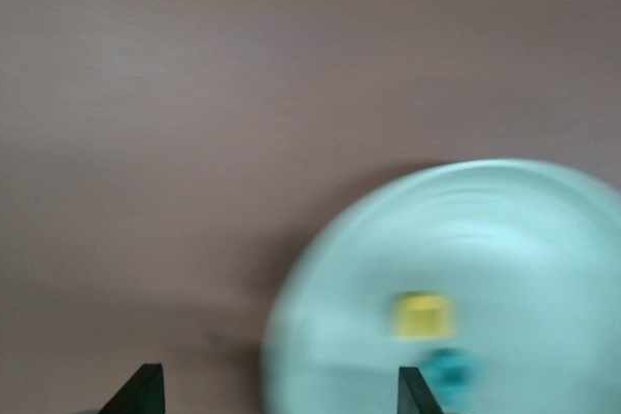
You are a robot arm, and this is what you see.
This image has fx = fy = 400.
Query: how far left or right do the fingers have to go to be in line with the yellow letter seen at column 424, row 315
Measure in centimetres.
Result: right 7.1
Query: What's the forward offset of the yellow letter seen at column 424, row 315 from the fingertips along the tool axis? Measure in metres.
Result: 0.044
